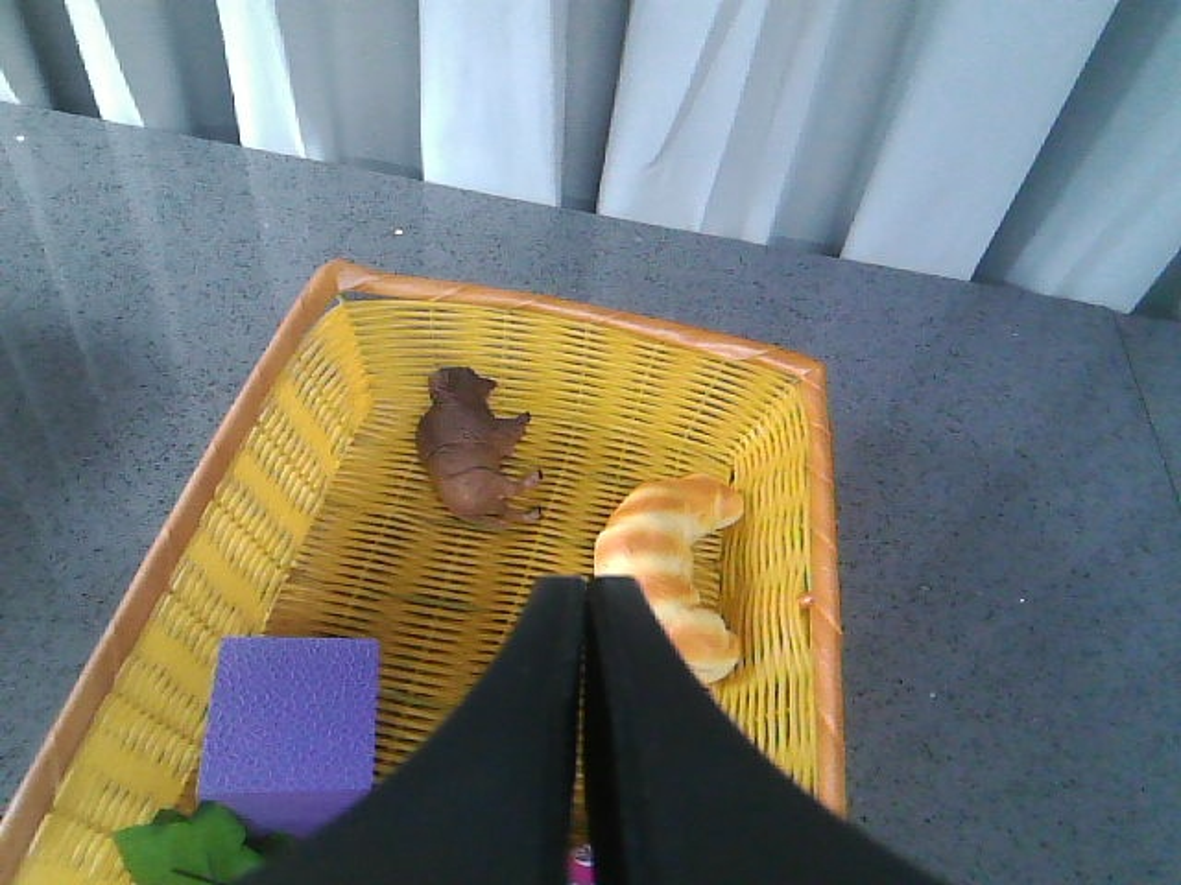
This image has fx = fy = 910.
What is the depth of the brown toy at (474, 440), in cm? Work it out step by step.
Actual span: about 8.6 cm
Edges: (459, 368), (492, 523)
Apparent span = sqrt((492 - 459)^2 + (523 - 368)^2) = 158 px
Distance from the camera = focal length * actual span / apparent span = 910 * 8.6 / 158 = 49.5 cm
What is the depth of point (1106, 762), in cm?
44.7
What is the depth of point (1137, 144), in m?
0.57
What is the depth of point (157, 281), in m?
0.58
